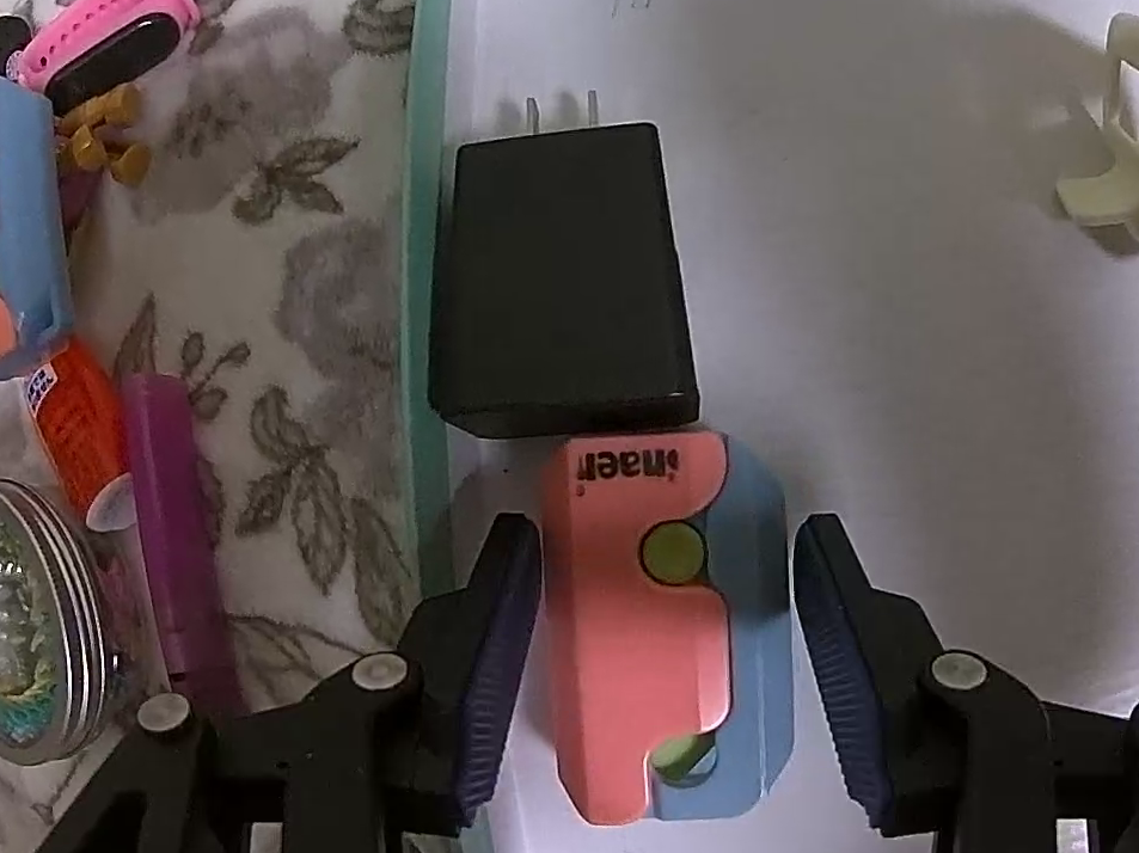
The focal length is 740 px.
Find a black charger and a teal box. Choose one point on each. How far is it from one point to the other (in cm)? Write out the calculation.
Black charger: at (564, 290), depth ≈ 11.8 cm
Teal box: at (424, 194), depth ≈ 12.4 cm
Difference across the image ≈ 3.2 cm
Depth difference = 12.4 - 11.8 = 0.6 cm
Distance = √(difference across the image² + depth difference²) = √(3.2² + 0.6²) = 3.3 cm
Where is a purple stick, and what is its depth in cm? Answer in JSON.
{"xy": [176, 542], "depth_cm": 12.8}
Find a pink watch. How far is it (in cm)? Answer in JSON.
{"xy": [114, 29], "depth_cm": 14.4}
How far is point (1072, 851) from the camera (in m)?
0.118
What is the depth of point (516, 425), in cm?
12.3
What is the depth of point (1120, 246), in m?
0.145
